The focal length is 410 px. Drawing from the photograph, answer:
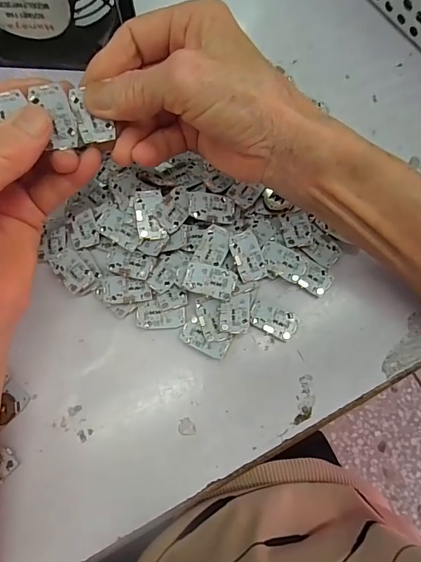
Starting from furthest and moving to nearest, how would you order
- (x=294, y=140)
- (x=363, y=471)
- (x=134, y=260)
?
(x=363, y=471)
(x=134, y=260)
(x=294, y=140)

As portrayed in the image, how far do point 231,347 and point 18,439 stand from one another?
136 mm

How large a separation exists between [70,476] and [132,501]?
3.9 cm

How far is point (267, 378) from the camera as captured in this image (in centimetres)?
24.6

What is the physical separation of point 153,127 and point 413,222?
0.15 m

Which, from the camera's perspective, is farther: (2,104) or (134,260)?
(134,260)

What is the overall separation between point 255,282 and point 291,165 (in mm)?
75

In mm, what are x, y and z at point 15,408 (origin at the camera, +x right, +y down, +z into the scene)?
(-114, 75, 238)

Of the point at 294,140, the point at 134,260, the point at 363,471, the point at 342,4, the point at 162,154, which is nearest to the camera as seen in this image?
the point at 294,140

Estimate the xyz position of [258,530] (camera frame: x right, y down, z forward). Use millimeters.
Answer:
(39, 202, 330)

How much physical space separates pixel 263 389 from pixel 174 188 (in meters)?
0.13

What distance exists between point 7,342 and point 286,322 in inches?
6.12

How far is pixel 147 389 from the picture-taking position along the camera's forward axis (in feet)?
0.80

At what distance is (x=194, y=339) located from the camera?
0.809 ft

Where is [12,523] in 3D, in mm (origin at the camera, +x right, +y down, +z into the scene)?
(-112, 137, 230)

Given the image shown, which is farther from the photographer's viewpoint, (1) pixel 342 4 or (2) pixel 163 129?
(1) pixel 342 4

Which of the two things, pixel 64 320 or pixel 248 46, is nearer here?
pixel 248 46

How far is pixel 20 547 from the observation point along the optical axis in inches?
8.92

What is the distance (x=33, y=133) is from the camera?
18.6 centimetres

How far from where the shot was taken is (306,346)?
0.25m

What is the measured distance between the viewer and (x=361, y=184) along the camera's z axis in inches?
7.86

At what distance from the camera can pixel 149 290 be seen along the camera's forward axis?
0.819 feet

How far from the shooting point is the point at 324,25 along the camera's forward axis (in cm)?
30.4
